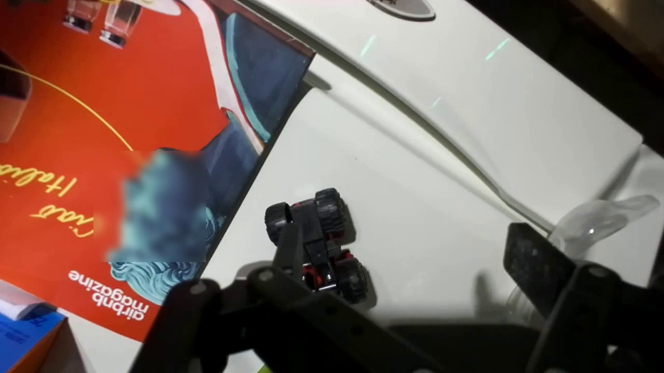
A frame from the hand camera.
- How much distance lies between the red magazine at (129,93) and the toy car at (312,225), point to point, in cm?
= 15.2
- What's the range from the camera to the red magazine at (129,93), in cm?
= 25.6
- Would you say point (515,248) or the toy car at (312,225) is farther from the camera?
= toy car at (312,225)
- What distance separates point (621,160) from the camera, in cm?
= 34.3
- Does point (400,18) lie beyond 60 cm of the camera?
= no
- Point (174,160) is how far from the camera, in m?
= 0.272
